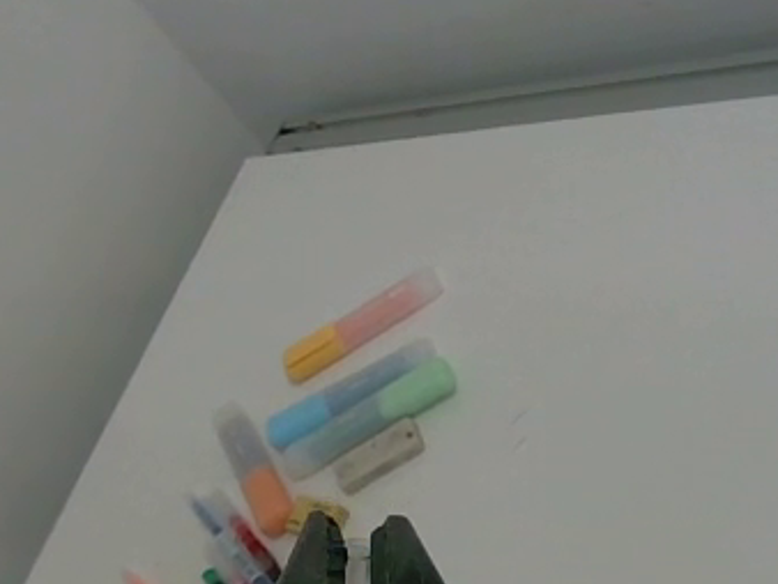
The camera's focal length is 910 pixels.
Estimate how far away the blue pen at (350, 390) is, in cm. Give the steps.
True size ≈ 11.7 cm
Endpoints: (268, 438), (431, 344)
Apparent size = √((431 - 268)² + (438 - 344)²) = 188 px
Depth = focal length × true size / apparent size = 910 × 11.7 / 188 = 56.6 cm
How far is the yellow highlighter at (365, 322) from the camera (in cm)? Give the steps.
True size ≈ 11.2 cm
Endpoints: (286, 369), (437, 281)
Apparent size = √((437 - 286)² + (369 - 281)²) = 175 px
Depth = focal length × true size / apparent size = 910 × 11.2 / 175 = 58.2 cm
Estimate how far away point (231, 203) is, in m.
0.757
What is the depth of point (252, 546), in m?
0.537
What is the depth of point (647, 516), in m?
0.421
